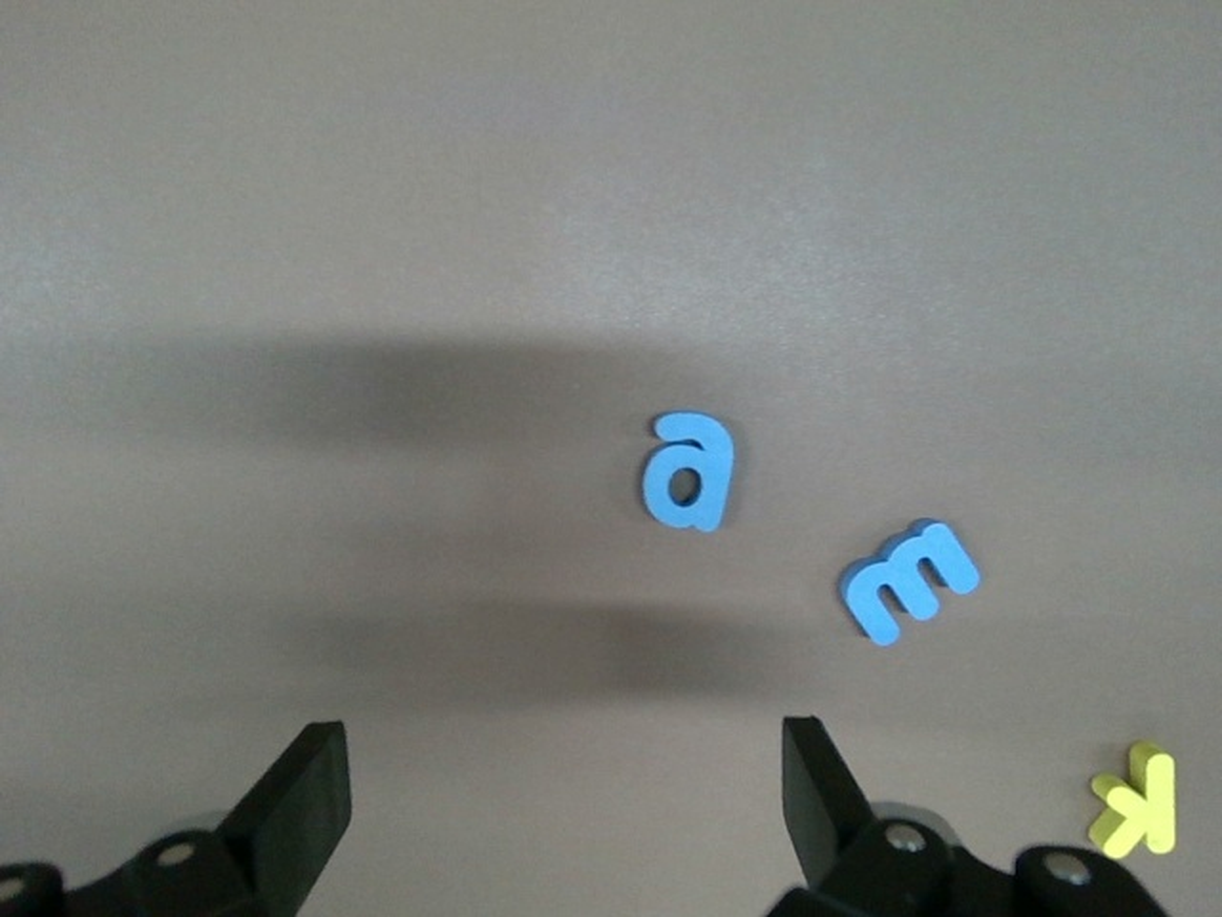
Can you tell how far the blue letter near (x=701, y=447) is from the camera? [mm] 211 millimetres.
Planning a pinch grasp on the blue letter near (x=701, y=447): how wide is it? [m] Just about 0.024 metres.
